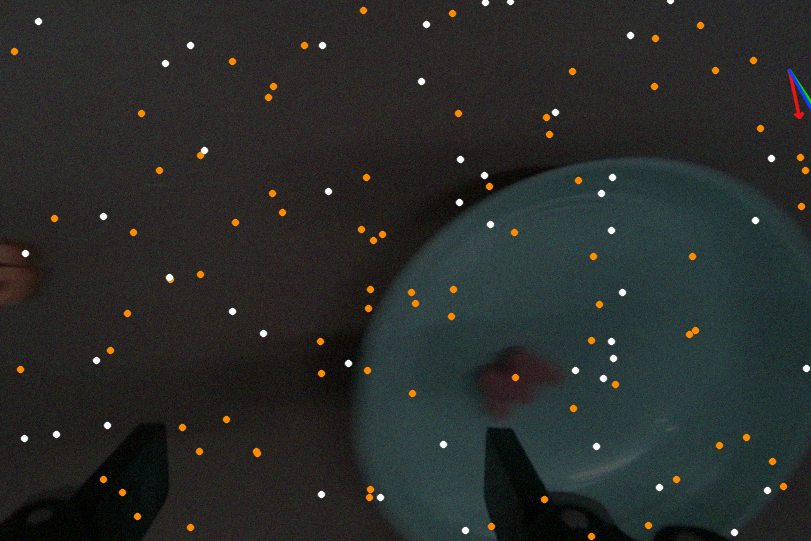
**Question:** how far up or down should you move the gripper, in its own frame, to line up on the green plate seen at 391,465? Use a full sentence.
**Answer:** Viewed through the wrist-mounted camera, the green plate seen at 391,465 is displaced vertically from the gripper's boresight by 4.2 centimeters down.

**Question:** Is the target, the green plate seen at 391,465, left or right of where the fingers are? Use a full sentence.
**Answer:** To bring the tool in line with the green plate seen at 391,465, nudge it right.

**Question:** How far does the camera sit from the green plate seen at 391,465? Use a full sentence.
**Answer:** Along the camera's viewing axis, the green plate seen at 391,465 is 22.8 centimeters out.

